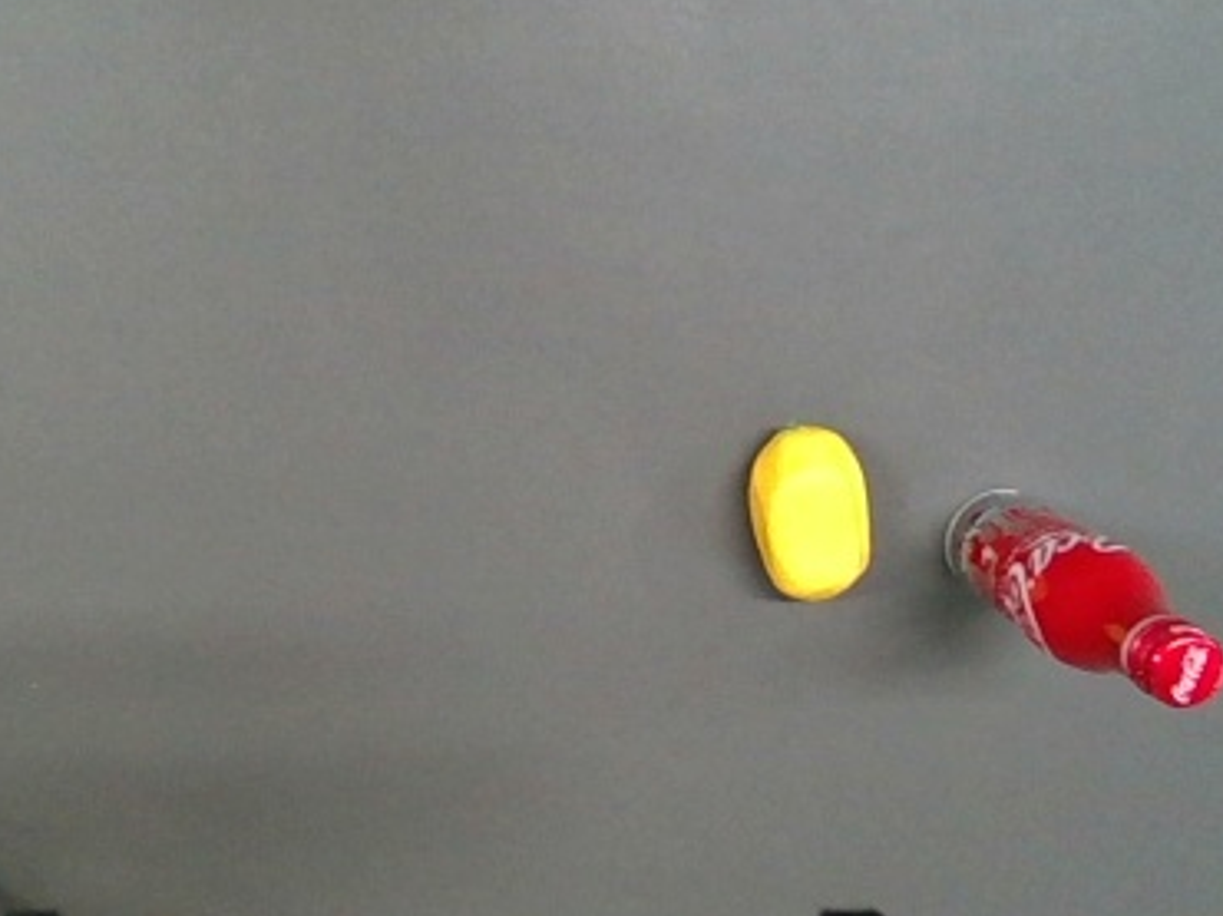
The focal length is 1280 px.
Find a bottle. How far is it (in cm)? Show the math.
Pixel: (1082, 596)
Endpoints: (1060, 660), (1116, 547)
Span in pixels = √((1116 − 1060)² + (660 − 547)²) = 126 px
Actual span ≈ 4.9 cm
Depth = focal length × actual span / span in pixels = 1280 × 4.9 / 126 = 49.8 cm
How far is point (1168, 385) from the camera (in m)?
0.597
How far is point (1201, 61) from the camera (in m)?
0.568
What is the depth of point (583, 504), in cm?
60.7
